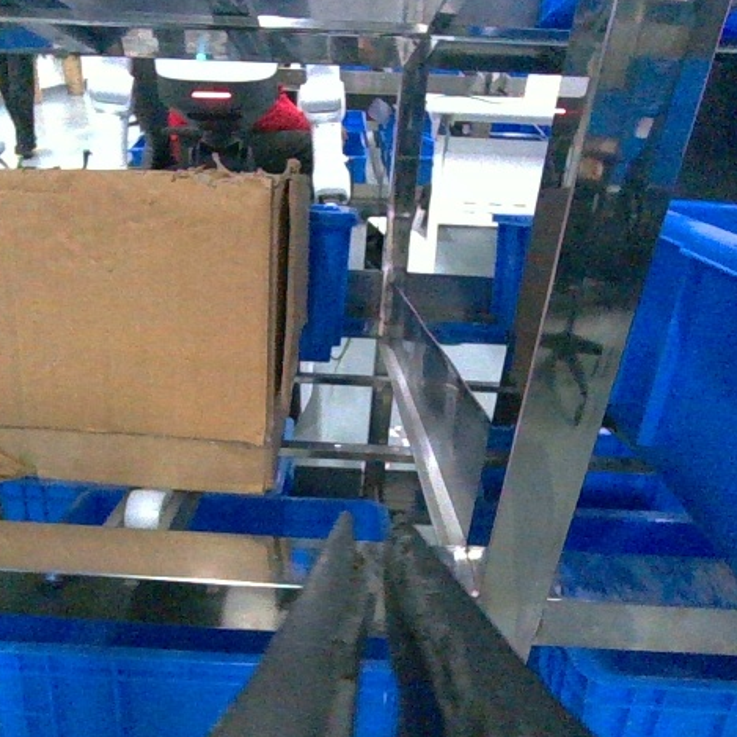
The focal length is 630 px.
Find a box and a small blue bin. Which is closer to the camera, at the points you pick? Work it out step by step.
Box: at (80, 326), depth ≈ 37.2 cm
Small blue bin: at (332, 220), depth ≈ 72.2 cm
Comparison: 37.2 < 72.2
Closer: box
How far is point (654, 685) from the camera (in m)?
0.558
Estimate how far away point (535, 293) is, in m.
0.262
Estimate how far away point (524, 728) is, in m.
0.061
